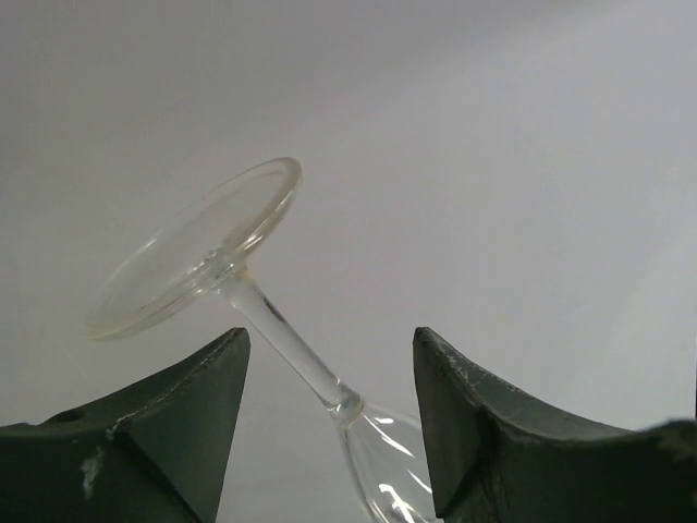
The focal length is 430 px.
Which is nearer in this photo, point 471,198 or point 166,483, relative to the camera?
point 166,483

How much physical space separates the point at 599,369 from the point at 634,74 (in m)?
0.384

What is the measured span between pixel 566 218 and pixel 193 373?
1.802 feet

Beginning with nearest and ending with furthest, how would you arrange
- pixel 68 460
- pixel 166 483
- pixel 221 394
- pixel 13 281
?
pixel 68 460, pixel 166 483, pixel 221 394, pixel 13 281

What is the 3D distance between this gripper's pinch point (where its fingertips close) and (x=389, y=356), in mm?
407

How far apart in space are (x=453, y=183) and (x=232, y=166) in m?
0.274

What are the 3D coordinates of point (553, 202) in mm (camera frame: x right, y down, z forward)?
(256, -81, 540)

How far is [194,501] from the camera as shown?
3.79 inches

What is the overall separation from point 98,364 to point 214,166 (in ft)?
0.911

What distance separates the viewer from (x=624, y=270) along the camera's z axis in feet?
1.816

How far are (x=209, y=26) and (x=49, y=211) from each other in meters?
0.295

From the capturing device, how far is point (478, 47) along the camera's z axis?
1.716 feet

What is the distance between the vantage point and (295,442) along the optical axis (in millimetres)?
533

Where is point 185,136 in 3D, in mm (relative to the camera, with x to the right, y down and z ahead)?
(-204, -156, 511)

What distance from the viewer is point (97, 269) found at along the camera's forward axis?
50.7 centimetres

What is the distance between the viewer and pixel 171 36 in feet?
1.667

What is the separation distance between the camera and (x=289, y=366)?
52.9 centimetres

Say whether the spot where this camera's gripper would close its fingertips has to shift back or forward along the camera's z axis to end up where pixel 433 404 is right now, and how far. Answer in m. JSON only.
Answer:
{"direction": "back", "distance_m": 0.033}

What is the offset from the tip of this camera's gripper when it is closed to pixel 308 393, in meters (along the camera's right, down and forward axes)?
(-0.049, 0.137, 0.385)

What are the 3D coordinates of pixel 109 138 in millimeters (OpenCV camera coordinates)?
(-294, -152, 505)

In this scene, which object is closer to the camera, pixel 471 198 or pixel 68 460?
pixel 68 460

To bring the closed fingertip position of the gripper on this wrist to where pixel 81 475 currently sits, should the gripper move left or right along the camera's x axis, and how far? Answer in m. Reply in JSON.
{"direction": "left", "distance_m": 0.028}

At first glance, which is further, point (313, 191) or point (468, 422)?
point (313, 191)

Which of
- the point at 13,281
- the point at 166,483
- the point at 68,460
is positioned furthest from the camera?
the point at 13,281

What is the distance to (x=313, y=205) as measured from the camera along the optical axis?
0.523 metres

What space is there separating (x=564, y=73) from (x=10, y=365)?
0.767 m

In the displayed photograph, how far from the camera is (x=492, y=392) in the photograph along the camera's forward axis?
8.8 cm
